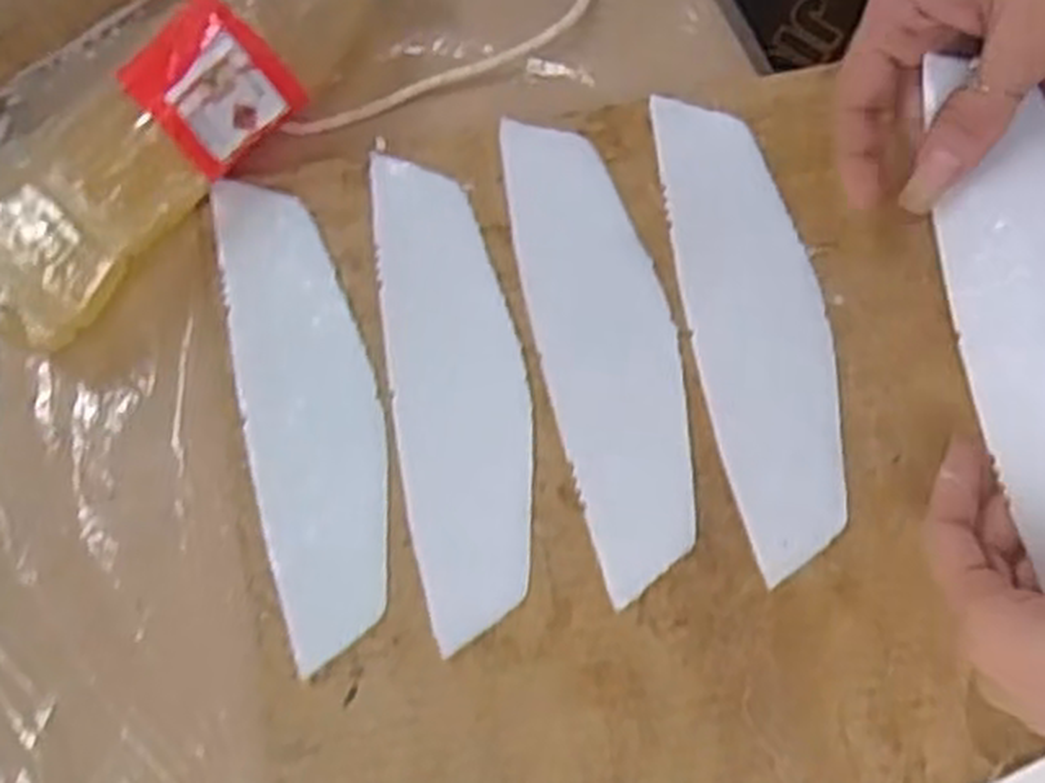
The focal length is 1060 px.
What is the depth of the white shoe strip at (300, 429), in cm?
38.9
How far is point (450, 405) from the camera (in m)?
0.388
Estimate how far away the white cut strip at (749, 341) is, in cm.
39.4
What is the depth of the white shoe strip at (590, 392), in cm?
39.2
